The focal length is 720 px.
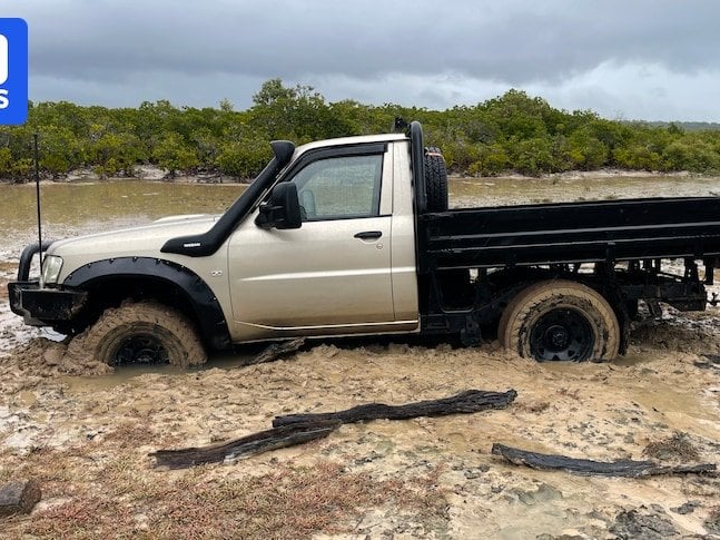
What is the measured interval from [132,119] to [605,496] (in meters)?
33.2

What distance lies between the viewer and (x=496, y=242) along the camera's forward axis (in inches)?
225

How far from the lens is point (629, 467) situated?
3.88 m

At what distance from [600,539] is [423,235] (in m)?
2.91

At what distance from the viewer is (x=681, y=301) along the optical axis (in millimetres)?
6103

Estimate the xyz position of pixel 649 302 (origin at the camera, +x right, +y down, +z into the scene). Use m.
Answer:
(2.58, 0.29, 6.38)

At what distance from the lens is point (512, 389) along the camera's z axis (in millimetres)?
5175

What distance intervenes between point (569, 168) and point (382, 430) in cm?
2794

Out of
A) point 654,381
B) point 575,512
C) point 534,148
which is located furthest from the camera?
point 534,148

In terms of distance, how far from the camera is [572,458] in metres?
4.05

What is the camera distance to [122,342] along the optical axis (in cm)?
591

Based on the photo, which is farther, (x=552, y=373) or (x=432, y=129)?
(x=432, y=129)

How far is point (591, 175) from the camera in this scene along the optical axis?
30562mm

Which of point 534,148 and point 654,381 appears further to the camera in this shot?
point 534,148

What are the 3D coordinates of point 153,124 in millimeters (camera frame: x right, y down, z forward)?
(-9198, -6487, 32527)

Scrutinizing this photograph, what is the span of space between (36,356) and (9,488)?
115 inches

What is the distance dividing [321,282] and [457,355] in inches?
52.2

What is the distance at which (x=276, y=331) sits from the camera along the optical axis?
5.87 m

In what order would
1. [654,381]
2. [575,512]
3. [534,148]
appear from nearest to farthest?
[575,512], [654,381], [534,148]

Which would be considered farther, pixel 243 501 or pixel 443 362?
pixel 443 362

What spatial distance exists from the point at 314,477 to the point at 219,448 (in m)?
0.68

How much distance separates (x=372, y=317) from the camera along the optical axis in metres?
5.81

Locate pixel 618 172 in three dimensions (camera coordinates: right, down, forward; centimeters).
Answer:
(1151, -437, 3193)
